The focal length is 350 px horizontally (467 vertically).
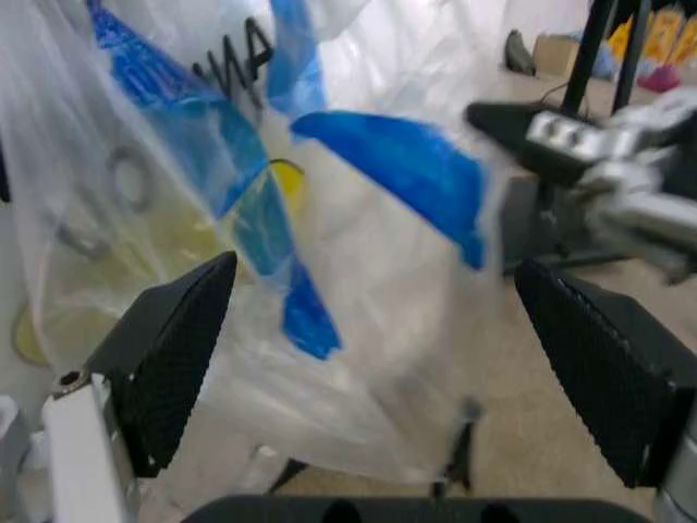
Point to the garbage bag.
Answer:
(361, 328)

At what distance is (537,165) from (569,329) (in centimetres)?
10.1

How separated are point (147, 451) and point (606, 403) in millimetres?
107

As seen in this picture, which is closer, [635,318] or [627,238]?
[635,318]

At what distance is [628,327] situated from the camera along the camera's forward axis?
8.6 cm

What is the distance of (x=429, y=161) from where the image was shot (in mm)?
196

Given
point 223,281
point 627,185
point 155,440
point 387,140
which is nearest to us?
point 155,440

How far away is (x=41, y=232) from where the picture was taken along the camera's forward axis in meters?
0.211

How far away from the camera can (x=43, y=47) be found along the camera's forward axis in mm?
193

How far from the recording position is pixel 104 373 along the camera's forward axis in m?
0.070

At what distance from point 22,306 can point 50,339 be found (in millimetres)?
22

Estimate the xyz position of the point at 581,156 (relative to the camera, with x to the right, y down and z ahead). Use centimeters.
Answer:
(10.7, -3.7, 16.0)

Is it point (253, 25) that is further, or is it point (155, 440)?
point (253, 25)

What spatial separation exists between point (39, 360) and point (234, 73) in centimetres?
19.3

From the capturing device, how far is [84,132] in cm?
21.8

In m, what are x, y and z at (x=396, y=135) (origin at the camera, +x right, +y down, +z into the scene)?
(0.028, -0.053, 0.196)

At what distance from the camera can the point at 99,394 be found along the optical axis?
6.7cm

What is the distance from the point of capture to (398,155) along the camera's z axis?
198 millimetres
